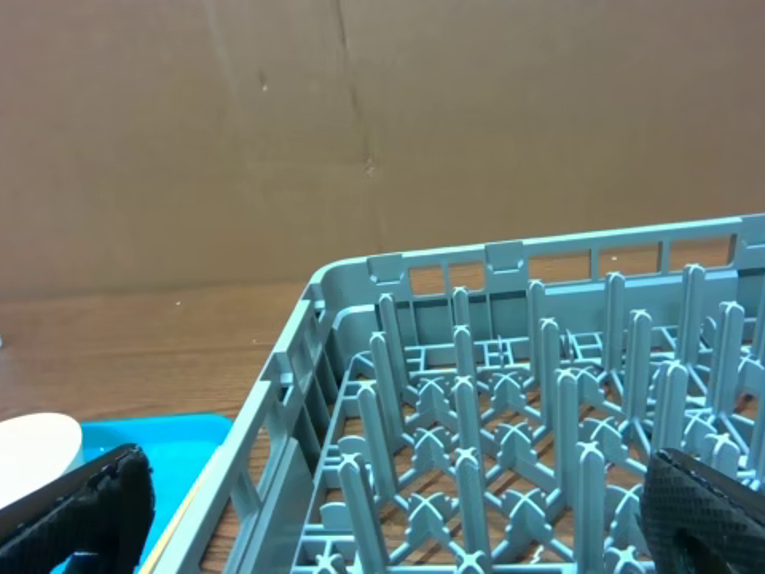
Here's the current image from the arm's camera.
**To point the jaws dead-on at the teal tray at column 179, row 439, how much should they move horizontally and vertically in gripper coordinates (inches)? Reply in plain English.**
The alignment correction needed for the teal tray at column 179, row 439 in the gripper's frame is 6.8 inches left and 8.2 inches down.

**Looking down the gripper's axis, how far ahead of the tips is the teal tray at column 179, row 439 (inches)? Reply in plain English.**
The teal tray at column 179, row 439 lies ahead of the gripper tips, along the gripper axis, by 9.7 inches.

